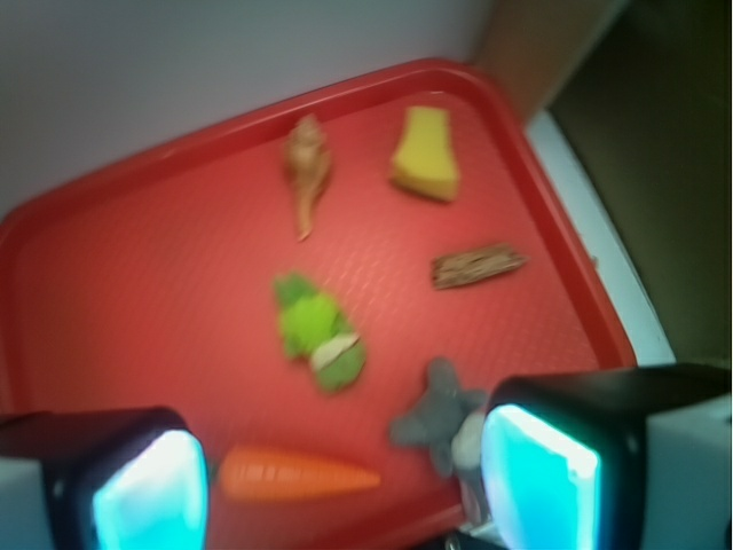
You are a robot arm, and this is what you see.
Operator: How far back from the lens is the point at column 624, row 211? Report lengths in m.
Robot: roughly 0.262 m
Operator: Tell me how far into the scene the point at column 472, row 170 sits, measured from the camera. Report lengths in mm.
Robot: roughly 279 mm
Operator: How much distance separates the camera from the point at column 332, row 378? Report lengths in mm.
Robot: roughly 226 mm
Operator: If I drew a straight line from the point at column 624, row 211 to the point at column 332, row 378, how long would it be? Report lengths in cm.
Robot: roughly 23.9 cm
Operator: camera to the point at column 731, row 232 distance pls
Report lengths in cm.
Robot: roughly 19.3 cm
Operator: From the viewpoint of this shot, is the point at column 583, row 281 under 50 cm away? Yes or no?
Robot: yes
